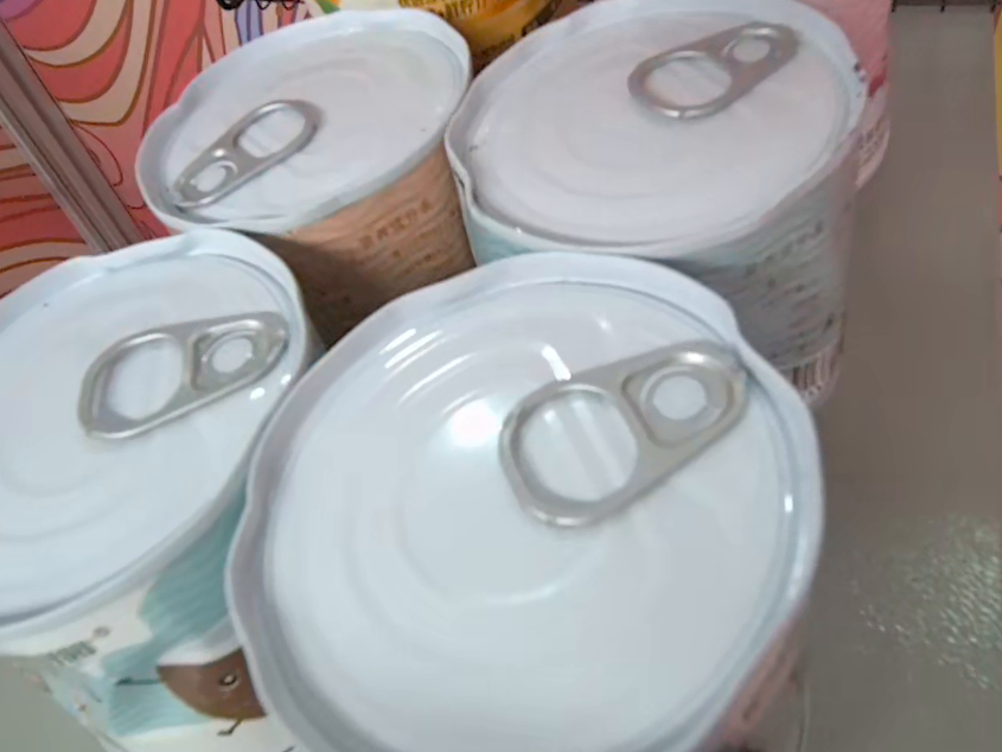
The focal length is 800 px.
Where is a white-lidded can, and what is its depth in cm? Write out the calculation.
Position in the image: (528, 545)
Edge pixels: (231, 555), (801, 617)
Apparent span = sqrt((801 - 231)^2 + (617 - 555)^2) = 573 px
Real span ≈ 7.0 cm
Distance = focal length * real span / apparent span = 800 * 7.0 / 573 = 9.8 cm
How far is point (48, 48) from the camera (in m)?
0.664
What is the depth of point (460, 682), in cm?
8.9
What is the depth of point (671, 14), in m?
0.166
